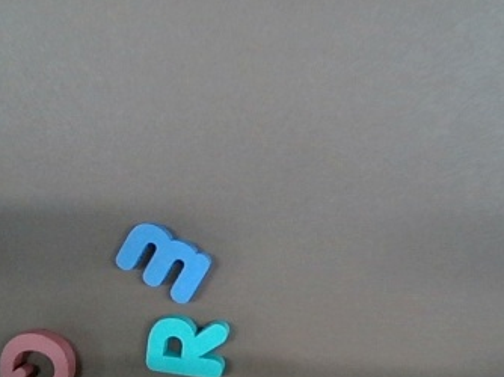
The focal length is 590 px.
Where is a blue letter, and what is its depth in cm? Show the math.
Location: (147, 234)
Edge pixels: (149, 284), (176, 240)
Span in pixels = √((176 - 149)² + (284 - 240)²) = 52 px
Physical span ≈ 2.2 cm
Distance = focal length × physical span / span in pixels = 590 × 2.2 / 52 = 25.0 cm
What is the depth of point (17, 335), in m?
0.26
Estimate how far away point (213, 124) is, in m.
0.25
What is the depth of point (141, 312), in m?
0.26
